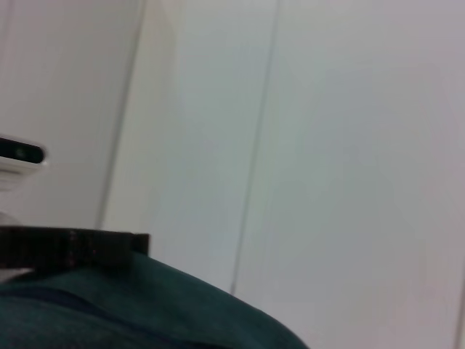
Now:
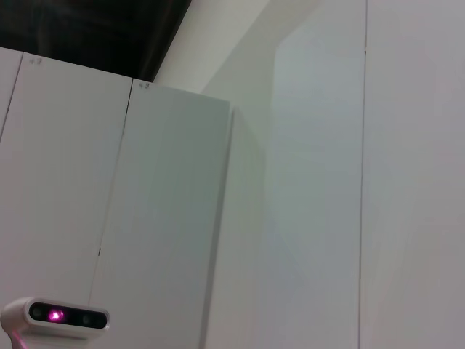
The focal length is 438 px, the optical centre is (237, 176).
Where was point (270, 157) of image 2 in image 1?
[177, 42]
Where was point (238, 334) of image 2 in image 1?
[132, 222]
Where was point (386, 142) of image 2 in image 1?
[293, 34]
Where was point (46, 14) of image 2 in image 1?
out of view
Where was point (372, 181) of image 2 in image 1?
[274, 74]
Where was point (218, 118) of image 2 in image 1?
out of view
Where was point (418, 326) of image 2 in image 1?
[295, 214]
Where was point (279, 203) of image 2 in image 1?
[181, 93]
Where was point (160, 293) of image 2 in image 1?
[52, 179]
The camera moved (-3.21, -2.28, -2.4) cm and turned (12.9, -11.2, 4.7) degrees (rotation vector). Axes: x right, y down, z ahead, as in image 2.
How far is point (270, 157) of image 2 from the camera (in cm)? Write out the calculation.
In image 1: (177, 42)
Lens distortion: small
With the camera's turn undone = (177, 42) rotated by (-12.9, 11.2, -4.7) degrees = (258, 147)
Parallax in x = 258 − 270 = -12 px
Pixels from centre = 258 − 237 = 21 px
Depth = (focal length × move right − pixels from centre × move ahead) ÷ parallax = (438 × (-3.21) − 21 × (-2.4)) ÷ (-12) = (-1405.98 − (-50.4)) ÷ (-12) = -1355.58 ÷ (-12) = 113.0 cm
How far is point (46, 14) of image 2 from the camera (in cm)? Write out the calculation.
In image 1: out of view, so can't triangulate
Depth ≈ 378.2 cm
